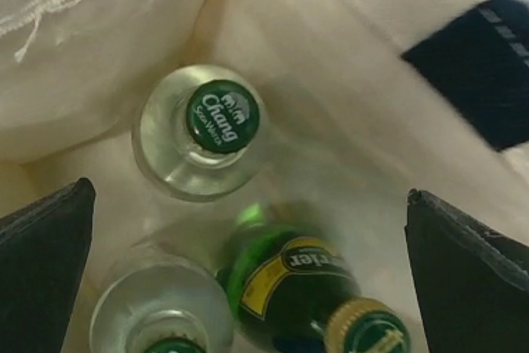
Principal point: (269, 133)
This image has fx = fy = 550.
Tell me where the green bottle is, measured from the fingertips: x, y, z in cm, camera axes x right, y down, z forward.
[1.6, 5.2, 8.3]

